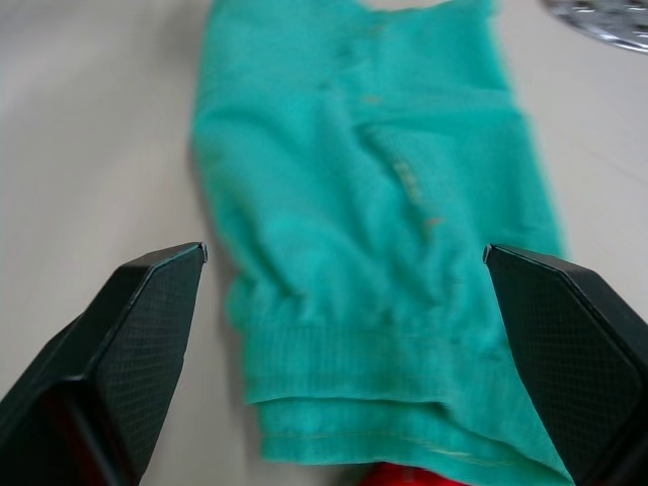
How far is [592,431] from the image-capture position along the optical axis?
2.49 inches

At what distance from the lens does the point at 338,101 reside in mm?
218

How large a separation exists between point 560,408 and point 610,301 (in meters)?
0.02

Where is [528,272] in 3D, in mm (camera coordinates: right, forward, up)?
(43, 82, -7)

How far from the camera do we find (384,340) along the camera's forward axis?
0.14m

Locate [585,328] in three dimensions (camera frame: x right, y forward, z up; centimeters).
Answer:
(4.3, 6.4, -1.5)

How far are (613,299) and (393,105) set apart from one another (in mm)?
193

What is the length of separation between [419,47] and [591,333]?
26.4cm

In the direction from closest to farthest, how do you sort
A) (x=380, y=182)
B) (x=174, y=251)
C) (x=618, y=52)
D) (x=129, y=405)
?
1. (x=129, y=405)
2. (x=174, y=251)
3. (x=380, y=182)
4. (x=618, y=52)

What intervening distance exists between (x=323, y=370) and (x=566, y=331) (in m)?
0.08

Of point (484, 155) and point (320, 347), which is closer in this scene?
point (320, 347)

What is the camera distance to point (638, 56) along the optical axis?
0.41 m

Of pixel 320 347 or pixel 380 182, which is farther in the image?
pixel 380 182

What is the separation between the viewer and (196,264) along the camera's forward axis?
0.10 metres

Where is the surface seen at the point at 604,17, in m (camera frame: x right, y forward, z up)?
(0.328, 0.454, 0.259)

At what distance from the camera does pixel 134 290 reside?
6.7 centimetres

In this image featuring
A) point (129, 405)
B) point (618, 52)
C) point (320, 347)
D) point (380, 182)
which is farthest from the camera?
point (618, 52)

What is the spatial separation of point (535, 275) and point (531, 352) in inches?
0.63

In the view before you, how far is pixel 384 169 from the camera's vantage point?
195 mm

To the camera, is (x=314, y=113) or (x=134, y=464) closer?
(x=134, y=464)

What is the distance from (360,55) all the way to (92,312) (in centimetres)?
24.4

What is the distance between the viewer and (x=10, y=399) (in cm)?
5.5

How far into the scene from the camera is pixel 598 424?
0.06m
